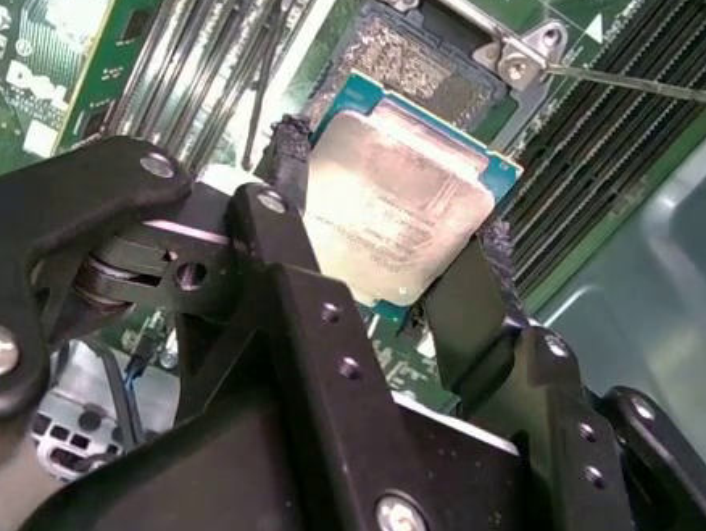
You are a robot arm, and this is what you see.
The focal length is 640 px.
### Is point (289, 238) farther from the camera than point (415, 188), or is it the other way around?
Point (415, 188).

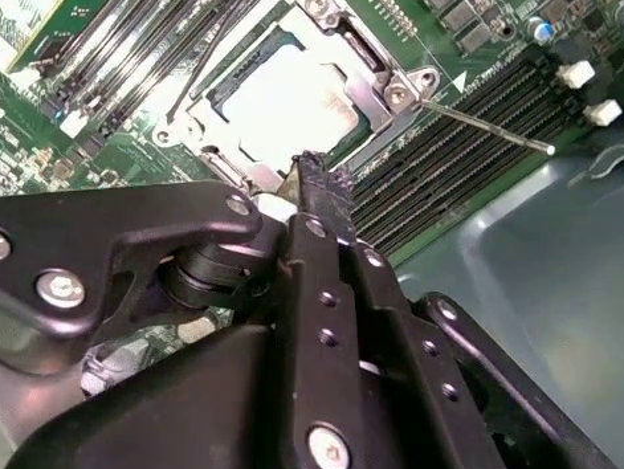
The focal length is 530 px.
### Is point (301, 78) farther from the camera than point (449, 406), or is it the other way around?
Point (301, 78).

